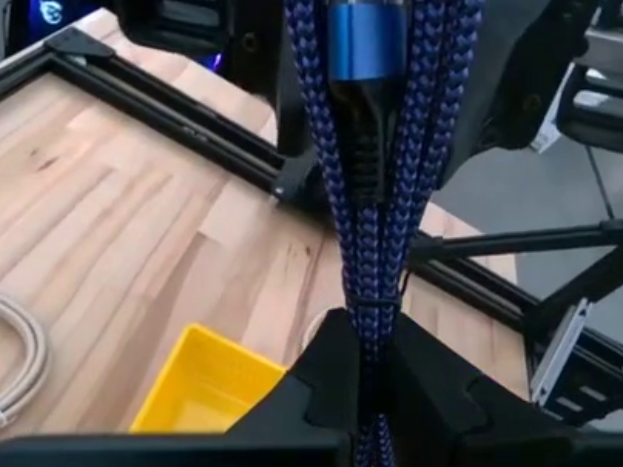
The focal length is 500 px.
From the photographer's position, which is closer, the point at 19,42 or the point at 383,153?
the point at 383,153

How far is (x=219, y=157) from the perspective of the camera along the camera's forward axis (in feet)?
2.112

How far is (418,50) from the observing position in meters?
0.081

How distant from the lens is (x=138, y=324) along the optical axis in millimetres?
456

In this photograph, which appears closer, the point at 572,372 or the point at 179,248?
the point at 179,248

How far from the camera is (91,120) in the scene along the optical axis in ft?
1.952

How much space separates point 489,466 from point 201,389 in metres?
0.412

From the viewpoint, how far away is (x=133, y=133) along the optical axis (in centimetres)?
61.3

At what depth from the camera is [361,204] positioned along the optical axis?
8.9 centimetres

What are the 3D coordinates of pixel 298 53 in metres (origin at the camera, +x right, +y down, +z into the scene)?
(-0.002, -0.030, 0.083)

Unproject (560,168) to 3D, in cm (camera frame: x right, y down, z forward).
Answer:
(185.6, -48.1, 366.5)

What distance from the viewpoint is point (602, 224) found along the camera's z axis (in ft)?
1.937

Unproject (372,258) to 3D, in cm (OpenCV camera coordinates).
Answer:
(1.1, 0.5, 9.1)

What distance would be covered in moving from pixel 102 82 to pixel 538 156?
3.589m

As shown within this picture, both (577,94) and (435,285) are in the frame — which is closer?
(577,94)

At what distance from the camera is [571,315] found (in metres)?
0.653

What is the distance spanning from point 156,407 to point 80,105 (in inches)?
15.89

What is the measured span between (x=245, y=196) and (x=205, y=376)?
26.7cm

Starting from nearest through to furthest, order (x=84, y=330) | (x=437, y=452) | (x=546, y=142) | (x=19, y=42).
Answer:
(x=437, y=452) < (x=84, y=330) < (x=19, y=42) < (x=546, y=142)

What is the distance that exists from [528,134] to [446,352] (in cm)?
9.3

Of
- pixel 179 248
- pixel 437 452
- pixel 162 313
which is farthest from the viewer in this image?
pixel 179 248

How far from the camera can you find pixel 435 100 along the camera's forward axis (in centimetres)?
8.4
